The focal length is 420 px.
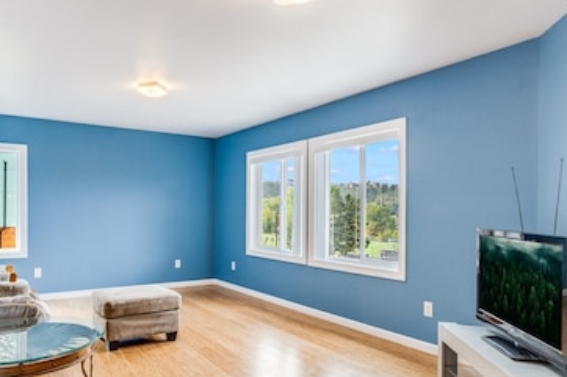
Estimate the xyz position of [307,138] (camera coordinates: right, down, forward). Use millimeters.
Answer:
(255, -578, 5134)

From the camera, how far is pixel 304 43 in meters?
3.19

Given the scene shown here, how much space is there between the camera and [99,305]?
3611mm

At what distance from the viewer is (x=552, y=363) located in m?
2.10

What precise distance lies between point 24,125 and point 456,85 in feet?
16.6

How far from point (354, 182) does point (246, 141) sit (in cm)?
218

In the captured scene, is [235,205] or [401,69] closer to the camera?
[401,69]

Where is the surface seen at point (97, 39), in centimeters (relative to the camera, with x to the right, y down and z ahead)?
(-135, -107, 300)

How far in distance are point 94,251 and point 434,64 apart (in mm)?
4782

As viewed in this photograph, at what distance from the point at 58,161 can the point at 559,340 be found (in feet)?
18.4

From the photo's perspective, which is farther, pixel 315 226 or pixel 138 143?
pixel 138 143

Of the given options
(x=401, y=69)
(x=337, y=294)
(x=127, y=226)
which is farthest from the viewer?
(x=127, y=226)

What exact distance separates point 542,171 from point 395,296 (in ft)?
5.24

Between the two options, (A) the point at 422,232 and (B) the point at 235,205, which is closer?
(A) the point at 422,232

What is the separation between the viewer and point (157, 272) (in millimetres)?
6263

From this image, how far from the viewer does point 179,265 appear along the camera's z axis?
21.3 ft

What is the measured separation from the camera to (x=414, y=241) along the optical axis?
389cm

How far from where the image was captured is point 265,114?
17.8ft

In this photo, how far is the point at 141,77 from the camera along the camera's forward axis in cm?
385

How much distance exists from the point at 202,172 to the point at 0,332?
14.8 feet

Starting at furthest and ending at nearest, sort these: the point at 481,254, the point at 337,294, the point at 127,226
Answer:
the point at 127,226 → the point at 337,294 → the point at 481,254

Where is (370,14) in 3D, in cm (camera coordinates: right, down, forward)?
(52, -106, 277)

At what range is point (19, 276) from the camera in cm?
506
